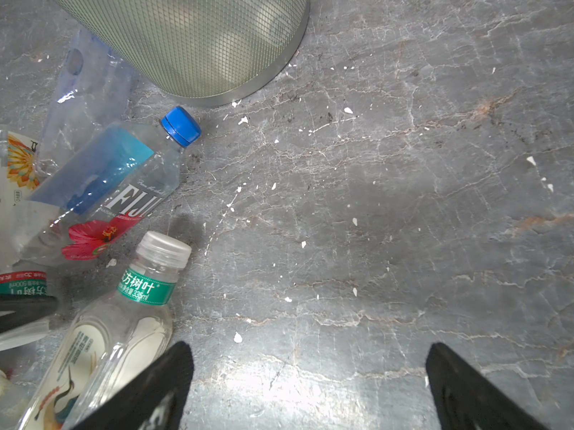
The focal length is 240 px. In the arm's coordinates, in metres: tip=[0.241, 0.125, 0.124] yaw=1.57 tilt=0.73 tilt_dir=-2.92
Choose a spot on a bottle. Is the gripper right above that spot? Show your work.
Bottle: pixel (121, 173)
Going straight down, the gripper lands at: (334, 312)
Gap right in the picture ≈ -0.170 m
Gap up in the picture ≈ 0.107 m
Picture right, in the arm's axes = (cos(yaw), sin(yaw)) = (cos(1.57), sin(1.57)) = (0.001, 1.000)
Picture up, in the arm's axes = (-sin(yaw), cos(yaw)) = (-1.000, 0.001)
Move = gap right × picture right + gap up × picture up = -0.170 × (0.001, 1.000) + 0.107 × (-1.000, 0.001) = (-0.107, -0.170) m
Goal = tip + move = (0.241, 0.125) + (-0.107, -0.170) = (0.134, -0.045) m
Length of the move = √((-0.107)² + (-0.170)²) = 0.201 m
Lined up (within 0.02 m)? 0.201 ≥ 0.02, so no
